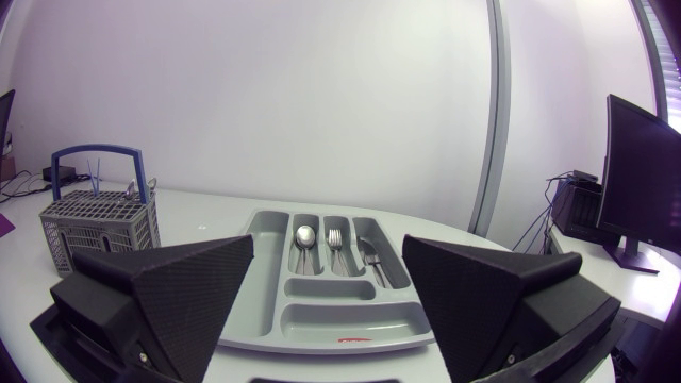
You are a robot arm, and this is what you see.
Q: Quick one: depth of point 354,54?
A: 72.8 cm, roughly.
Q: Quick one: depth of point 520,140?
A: 83.4 cm, roughly.
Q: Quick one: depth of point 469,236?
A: 61.2 cm, roughly.
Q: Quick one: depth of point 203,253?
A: 6.7 cm, roughly.
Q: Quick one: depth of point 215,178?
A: 77.6 cm, roughly.
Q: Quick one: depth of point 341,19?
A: 69.3 cm, roughly.
